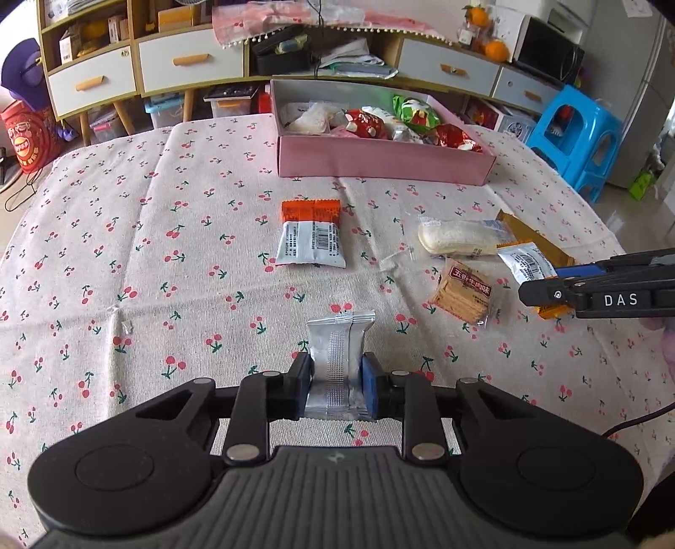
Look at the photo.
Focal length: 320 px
Question: How far off is the spot at (276, 293) from whoever took this picture in metres? Digits only.
Answer: 0.208

Question: 0.1 metres: is the spot at (211, 307) farther than that from the camera?
Answer: Yes.

Question: How much extra distance from the camera does the spot at (184, 93) have compared with the spot at (468, 397) in metres? Digits only.
Answer: 0.775

Question: Distance of the spot at (201, 251) from the lens in metres? Digits only.
Answer: 0.225

Question: Tell me the distance from the viewpoint to the spot at (209, 362). I need it in metres. Digits only.
Answer: 0.174

Question: How far off is the spot at (492, 179) from whoever took this picture in metres? Digits only.
Answer: 0.359

